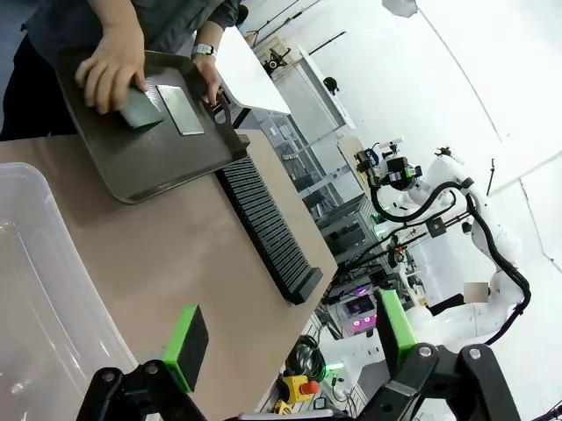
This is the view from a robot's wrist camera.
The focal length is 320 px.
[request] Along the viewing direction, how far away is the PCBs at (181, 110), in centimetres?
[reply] 61.2 centimetres
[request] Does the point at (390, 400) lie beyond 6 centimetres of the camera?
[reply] yes
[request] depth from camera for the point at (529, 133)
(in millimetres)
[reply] 3190 millimetres
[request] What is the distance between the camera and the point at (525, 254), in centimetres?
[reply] 359.9 centimetres
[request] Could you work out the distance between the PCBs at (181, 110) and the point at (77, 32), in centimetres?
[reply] 27.8 centimetres
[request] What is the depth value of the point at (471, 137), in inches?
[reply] 139.2 inches
